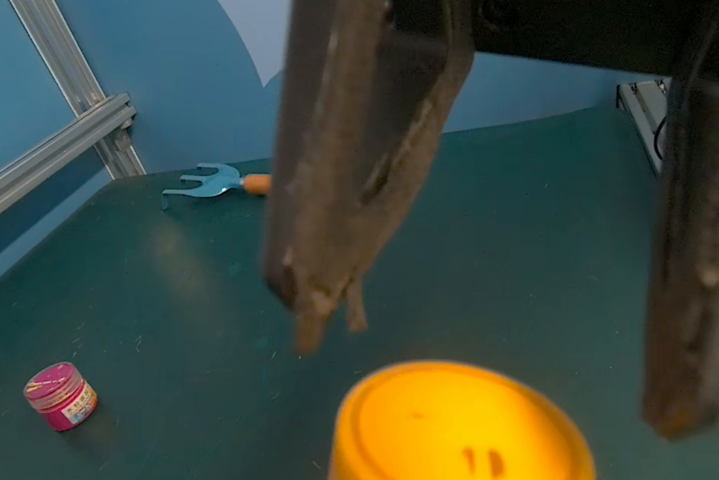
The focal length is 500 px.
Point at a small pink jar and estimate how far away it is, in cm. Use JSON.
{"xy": [58, 391], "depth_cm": 34.4}
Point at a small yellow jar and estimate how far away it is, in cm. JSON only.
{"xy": [462, 472], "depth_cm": 6.1}
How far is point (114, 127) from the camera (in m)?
0.65
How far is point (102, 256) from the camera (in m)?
0.53
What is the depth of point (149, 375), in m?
0.38
